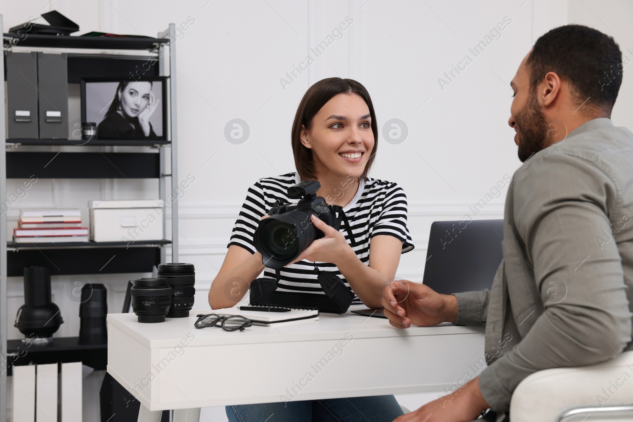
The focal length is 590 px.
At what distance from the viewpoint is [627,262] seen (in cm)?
87

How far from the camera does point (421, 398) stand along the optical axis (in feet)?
10.3

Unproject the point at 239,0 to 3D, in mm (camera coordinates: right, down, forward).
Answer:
(-383, -1050, 2936)

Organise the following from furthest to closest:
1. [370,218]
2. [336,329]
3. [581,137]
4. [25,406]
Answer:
[25,406] → [370,218] → [336,329] → [581,137]

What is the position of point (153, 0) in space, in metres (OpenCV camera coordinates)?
(-0.78, -1.01, 2.82)

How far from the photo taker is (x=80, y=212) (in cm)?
265

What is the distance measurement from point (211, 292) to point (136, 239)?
3.75 ft

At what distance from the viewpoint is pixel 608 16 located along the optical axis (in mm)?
3273

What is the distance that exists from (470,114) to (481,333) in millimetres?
2321

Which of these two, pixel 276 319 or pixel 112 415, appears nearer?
pixel 276 319

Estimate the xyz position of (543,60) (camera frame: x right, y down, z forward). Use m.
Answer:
(0.39, -0.26, 1.01)

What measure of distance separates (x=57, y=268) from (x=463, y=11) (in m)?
2.48

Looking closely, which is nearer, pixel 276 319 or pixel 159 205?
pixel 276 319

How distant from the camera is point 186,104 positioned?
288cm

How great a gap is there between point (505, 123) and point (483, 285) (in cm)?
198

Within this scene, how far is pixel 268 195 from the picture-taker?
169 cm

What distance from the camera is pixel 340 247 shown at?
1.26m

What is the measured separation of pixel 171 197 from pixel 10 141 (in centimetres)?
73

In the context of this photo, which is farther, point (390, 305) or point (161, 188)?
point (161, 188)

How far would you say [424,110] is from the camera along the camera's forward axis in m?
3.22

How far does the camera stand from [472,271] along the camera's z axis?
5.28 feet

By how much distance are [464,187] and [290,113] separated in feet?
3.49

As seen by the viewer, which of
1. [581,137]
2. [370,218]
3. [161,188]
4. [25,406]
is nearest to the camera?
[581,137]
